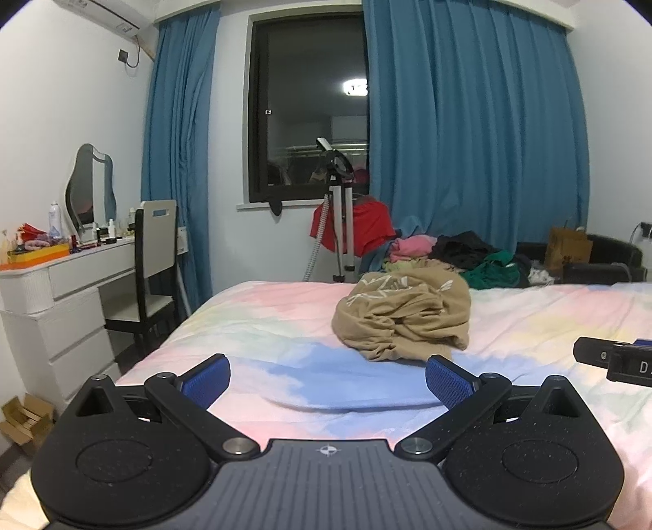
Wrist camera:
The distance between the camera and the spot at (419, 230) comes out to 6 feet.
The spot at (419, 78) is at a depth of 5 feet.
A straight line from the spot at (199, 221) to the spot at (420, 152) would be 5 feet long.
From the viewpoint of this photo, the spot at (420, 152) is 5 feet away.
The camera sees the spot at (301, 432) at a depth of 1 foot.
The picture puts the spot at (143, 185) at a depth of 6 feet.
